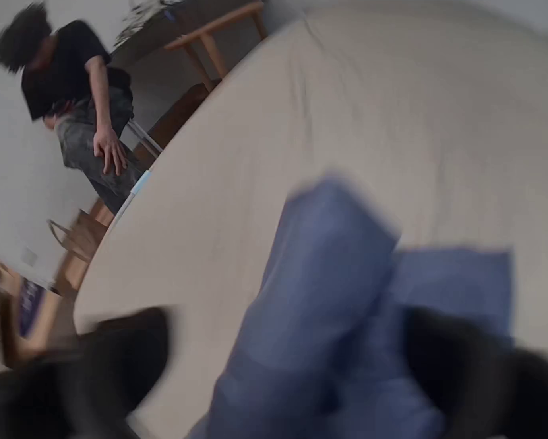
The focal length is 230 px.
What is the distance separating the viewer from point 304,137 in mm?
281

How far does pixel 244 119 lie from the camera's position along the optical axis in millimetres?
346

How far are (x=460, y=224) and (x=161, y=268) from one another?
329mm

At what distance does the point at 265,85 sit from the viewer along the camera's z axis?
1.275 feet

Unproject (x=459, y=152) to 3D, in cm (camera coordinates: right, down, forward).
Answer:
(21.9, -7.6, 19.9)

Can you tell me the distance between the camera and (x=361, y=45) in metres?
0.383

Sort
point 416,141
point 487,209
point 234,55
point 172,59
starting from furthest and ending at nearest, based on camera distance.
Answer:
1. point 172,59
2. point 234,55
3. point 416,141
4. point 487,209

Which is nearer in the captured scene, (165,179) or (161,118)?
(165,179)

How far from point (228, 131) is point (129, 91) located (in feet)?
3.124

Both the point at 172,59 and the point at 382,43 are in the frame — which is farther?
the point at 172,59

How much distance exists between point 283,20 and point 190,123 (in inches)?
44.02

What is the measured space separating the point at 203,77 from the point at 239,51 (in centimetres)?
40.9

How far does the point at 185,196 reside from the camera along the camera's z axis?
0.974ft

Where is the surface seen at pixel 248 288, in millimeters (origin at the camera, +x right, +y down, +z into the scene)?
(-24, 65, 207)

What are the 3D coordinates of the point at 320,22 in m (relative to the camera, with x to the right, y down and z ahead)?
(0.145, -0.655, 0.550)

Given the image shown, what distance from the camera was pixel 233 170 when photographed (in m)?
0.291

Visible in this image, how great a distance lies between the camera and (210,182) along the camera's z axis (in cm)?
29.4

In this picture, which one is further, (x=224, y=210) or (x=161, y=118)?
(x=161, y=118)

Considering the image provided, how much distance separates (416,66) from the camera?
29.5 centimetres

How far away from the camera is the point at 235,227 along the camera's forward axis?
24.5 cm

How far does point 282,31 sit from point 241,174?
0.644 m

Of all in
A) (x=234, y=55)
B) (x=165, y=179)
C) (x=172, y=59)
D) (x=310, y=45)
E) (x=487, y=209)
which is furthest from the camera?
(x=172, y=59)

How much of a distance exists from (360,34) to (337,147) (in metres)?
0.440
